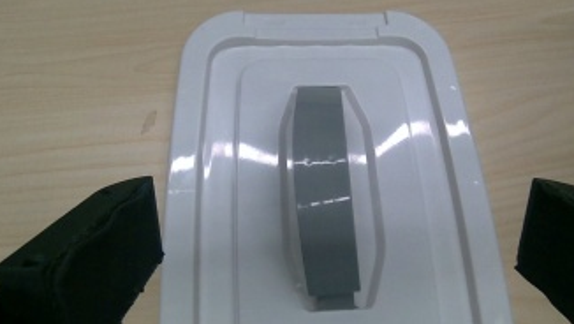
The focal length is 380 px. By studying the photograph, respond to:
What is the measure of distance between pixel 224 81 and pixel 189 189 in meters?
0.071

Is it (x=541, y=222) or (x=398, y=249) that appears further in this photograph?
(x=398, y=249)

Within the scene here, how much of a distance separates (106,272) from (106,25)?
0.760ft

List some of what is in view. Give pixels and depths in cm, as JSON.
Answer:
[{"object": "white lid", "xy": [213, 138], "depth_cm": 21.8}, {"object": "grey handle", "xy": [328, 191], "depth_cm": 16.7}]

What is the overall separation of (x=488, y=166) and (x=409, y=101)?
0.199 feet

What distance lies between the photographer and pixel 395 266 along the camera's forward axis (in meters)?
0.189

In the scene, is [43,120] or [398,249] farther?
[43,120]

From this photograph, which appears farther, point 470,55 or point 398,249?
point 470,55

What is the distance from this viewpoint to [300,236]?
16.6cm

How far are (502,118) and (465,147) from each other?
4.2 centimetres

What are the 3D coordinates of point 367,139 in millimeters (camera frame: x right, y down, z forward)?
(46, -13, 220)

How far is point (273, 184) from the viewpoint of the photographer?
206 millimetres

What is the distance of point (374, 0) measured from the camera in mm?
268

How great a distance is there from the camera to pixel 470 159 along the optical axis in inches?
8.32

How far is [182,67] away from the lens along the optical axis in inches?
9.20

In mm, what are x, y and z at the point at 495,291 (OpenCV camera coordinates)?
(104, 65, 183)

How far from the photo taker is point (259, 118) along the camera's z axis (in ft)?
0.733

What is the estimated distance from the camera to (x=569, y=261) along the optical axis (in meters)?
0.075
